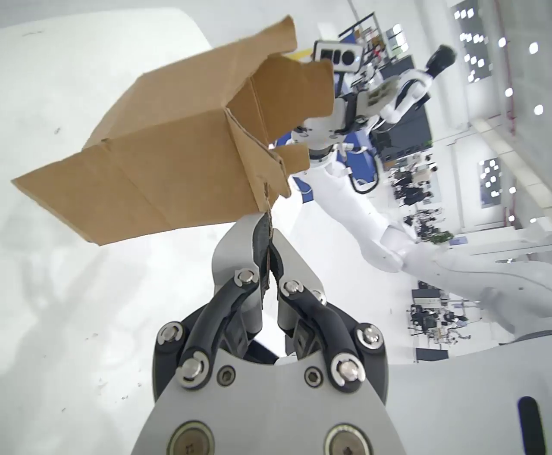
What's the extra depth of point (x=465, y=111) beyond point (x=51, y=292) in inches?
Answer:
179.0 inches
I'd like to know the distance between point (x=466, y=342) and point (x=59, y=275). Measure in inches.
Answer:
287.0 inches
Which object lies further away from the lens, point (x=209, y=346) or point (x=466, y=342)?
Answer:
point (x=466, y=342)
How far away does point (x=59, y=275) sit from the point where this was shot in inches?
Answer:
9.0 inches
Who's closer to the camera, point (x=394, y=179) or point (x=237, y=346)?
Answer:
point (x=237, y=346)
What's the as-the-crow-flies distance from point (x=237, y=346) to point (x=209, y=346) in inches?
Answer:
0.9 inches
